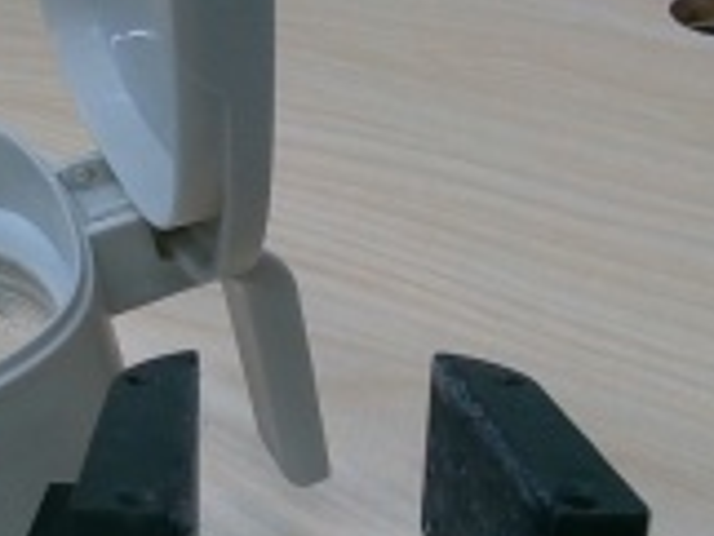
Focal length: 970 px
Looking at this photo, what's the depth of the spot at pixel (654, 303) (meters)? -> 0.281 meters.
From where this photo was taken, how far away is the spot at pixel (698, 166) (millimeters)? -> The depth is 335 millimeters.
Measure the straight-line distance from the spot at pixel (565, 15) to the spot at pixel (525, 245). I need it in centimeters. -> It comes to 16.1 centimeters.
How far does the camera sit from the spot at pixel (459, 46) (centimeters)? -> 40.8 centimeters, roughly.
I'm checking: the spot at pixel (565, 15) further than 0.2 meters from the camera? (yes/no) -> yes
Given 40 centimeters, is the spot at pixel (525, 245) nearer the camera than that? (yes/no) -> yes
